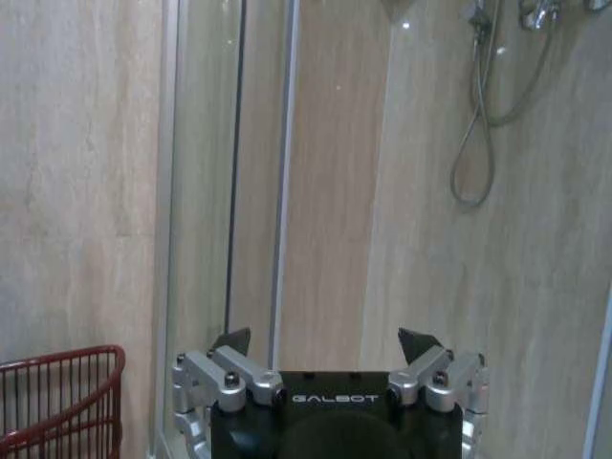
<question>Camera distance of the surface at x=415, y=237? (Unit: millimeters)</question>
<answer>About 1175 millimeters</answer>
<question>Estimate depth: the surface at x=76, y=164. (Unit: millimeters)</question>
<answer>About 693 millimeters</answer>
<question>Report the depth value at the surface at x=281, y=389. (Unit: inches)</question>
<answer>About 5.1 inches</answer>
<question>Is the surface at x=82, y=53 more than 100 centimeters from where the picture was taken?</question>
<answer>No</answer>
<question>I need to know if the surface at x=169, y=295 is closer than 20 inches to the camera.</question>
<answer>No</answer>
